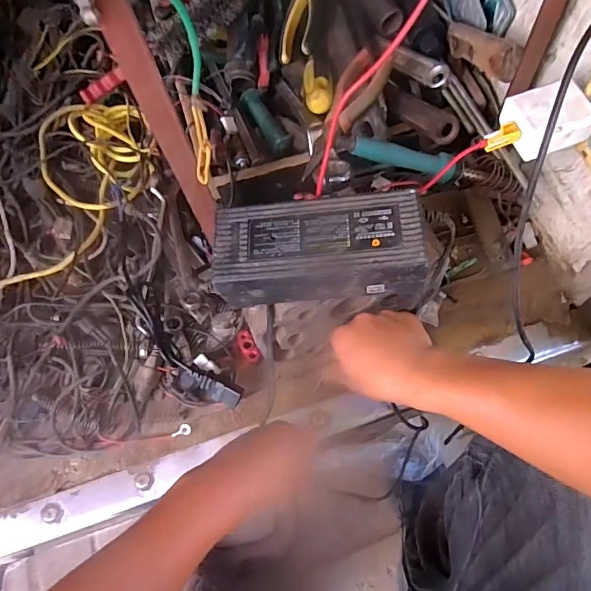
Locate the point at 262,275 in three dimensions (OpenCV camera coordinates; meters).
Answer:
(-0.024, -0.014, 0.358)

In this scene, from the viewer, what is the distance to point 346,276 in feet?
1.162

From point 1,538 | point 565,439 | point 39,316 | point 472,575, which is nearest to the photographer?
point 565,439

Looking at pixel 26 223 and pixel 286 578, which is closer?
pixel 26 223

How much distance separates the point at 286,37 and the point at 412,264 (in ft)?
1.254

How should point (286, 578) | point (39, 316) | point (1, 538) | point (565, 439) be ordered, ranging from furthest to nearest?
point (286, 578) → point (39, 316) → point (1, 538) → point (565, 439)

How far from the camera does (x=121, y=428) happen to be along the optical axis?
20.45 inches

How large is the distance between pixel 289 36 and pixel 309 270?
36.4 cm

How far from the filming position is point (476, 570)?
349mm

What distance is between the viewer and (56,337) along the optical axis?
0.552 metres

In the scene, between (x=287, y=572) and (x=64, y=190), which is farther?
(x=287, y=572)

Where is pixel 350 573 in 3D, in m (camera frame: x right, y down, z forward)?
(0.092, 0.446, 0.700)

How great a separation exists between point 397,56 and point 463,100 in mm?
96

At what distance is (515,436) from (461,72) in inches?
17.24

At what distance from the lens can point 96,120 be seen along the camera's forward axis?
607 mm

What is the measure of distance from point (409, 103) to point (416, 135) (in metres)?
0.041

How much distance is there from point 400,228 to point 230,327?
27.2 centimetres

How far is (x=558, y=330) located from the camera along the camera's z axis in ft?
1.695

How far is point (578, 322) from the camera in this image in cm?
51.8

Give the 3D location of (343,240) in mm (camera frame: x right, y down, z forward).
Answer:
(39, -41, 354)

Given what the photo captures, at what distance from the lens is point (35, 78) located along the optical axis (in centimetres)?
68.1

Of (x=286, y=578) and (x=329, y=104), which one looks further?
(x=286, y=578)

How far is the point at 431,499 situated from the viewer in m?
0.557
